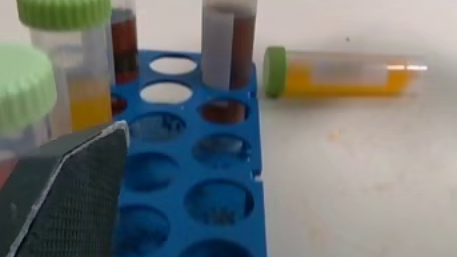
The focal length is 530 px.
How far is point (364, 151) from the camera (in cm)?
31.9
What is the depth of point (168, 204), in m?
0.204
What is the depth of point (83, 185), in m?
0.079
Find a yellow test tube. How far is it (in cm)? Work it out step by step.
Pixel: (320, 75)
Edge pixels: (345, 53), (345, 96)
Size in the image = 96 - 53 = 43 px
Real size: about 3.0 cm
Depth = focal length * real size / size in the image = 530 * 3.0 / 43 = 37.0 cm
